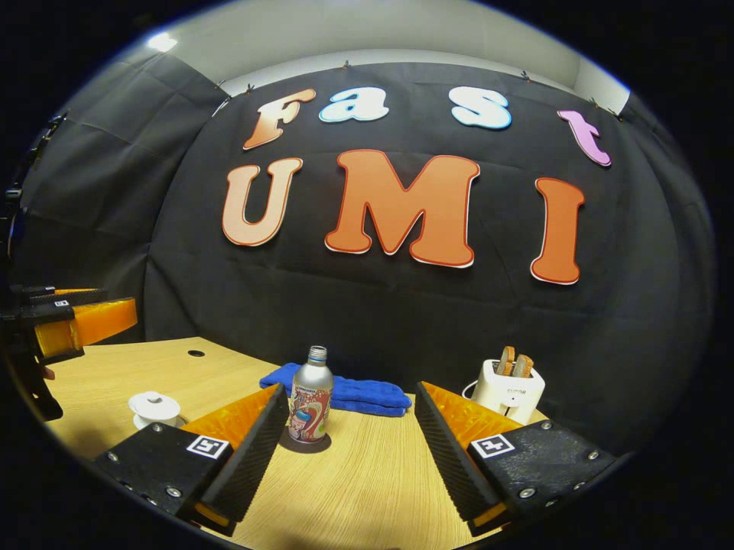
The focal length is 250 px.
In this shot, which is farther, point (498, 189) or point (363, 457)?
point (498, 189)

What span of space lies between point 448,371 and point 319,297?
382 millimetres

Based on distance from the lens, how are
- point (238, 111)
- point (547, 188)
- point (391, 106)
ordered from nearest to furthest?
1. point (547, 188)
2. point (391, 106)
3. point (238, 111)

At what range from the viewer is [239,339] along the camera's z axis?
66.3 centimetres

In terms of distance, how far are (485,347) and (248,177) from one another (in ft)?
2.877

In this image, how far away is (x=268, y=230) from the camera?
63.8 cm

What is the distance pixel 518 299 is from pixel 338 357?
464mm

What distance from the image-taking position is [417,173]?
537 mm

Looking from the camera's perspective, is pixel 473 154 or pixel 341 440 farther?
pixel 473 154

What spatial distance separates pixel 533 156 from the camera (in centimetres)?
46.7

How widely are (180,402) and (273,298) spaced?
40.2 centimetres

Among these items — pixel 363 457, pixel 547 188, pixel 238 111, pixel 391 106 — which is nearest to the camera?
pixel 363 457

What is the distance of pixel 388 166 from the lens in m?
0.553

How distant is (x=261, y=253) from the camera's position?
2.112 ft

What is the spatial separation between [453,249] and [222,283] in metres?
0.665

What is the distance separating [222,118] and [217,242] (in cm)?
76.7

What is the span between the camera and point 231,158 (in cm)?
71.4

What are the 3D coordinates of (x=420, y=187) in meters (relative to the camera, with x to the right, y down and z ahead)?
(0.126, -0.230, 0.530)

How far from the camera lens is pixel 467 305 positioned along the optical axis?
20.27 inches

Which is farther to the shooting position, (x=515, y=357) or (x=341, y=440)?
(x=515, y=357)

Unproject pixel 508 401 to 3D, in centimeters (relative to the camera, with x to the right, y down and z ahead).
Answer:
(23.8, 23.2, 30.4)

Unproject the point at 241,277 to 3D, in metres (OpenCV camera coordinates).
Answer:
(-0.371, 0.007, 0.659)

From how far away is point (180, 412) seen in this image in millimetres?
265
